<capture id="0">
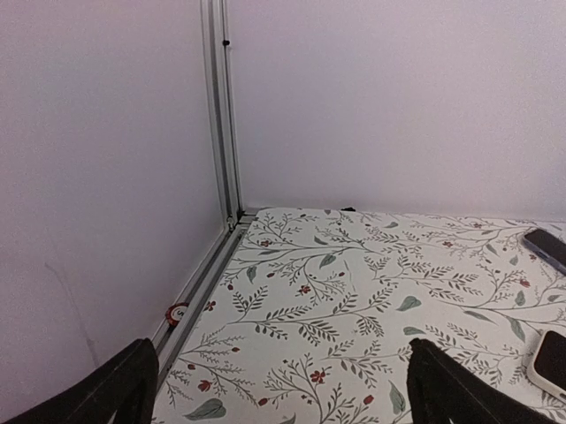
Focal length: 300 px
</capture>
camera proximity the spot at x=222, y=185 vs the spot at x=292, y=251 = the spot at x=292, y=251
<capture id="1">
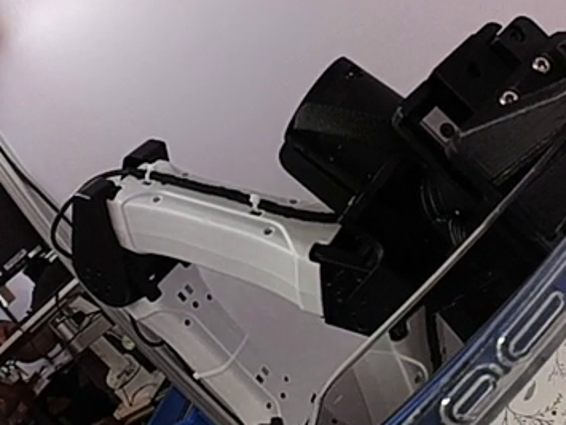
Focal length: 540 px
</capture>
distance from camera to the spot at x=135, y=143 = 693 millimetres
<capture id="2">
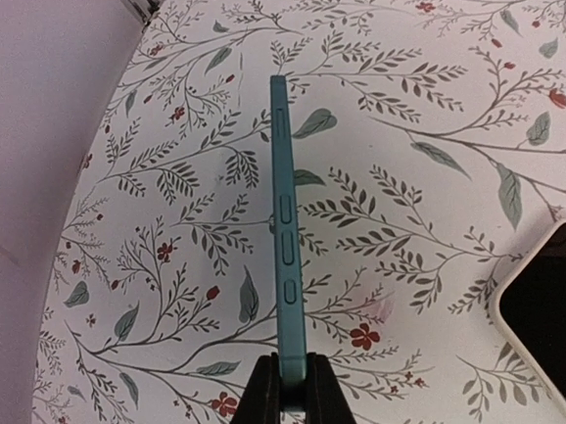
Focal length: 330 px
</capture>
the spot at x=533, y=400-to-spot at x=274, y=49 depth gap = 125 millimetres
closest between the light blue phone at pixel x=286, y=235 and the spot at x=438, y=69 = the light blue phone at pixel x=286, y=235
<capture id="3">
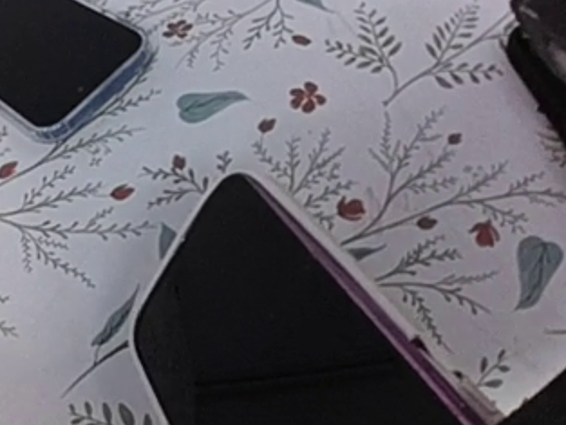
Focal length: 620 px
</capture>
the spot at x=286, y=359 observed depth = 150 millimetres
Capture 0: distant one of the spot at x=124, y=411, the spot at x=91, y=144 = the spot at x=91, y=144
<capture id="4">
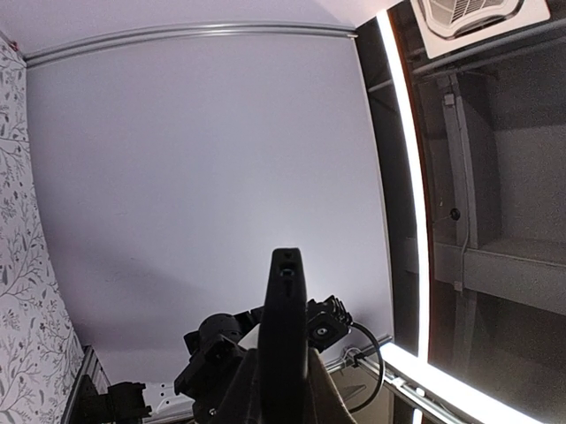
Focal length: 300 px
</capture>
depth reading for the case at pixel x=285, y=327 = 73 millimetres
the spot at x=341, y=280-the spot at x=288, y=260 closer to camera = the spot at x=288, y=260
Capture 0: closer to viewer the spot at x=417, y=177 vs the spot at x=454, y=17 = the spot at x=454, y=17
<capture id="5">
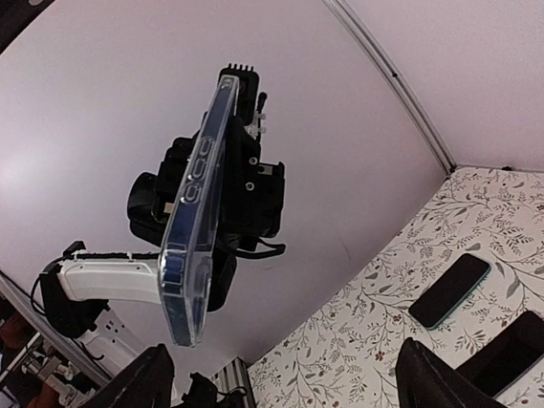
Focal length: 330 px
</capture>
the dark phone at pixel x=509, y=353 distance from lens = 298 millimetres
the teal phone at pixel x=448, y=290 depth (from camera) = 456 millimetres
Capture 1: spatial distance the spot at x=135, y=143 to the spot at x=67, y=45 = 164 millimetres
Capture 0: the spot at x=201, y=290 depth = 358 millimetres
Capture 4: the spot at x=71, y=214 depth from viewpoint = 583 millimetres
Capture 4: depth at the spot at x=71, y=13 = 422 millimetres
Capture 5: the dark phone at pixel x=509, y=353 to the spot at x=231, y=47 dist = 724 millimetres
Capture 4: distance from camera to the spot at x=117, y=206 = 629 millimetres
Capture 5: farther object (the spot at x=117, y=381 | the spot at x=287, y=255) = the spot at x=287, y=255
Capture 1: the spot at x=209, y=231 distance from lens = 359 millimetres
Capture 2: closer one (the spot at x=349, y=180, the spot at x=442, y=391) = the spot at x=442, y=391
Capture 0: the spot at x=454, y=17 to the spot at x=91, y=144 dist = 493 millimetres
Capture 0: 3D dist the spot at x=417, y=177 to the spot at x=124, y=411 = 488 millimetres
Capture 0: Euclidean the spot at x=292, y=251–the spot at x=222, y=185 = 189 millimetres
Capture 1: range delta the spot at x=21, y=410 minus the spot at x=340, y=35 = 2368 millimetres
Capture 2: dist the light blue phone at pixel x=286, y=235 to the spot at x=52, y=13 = 375 millimetres
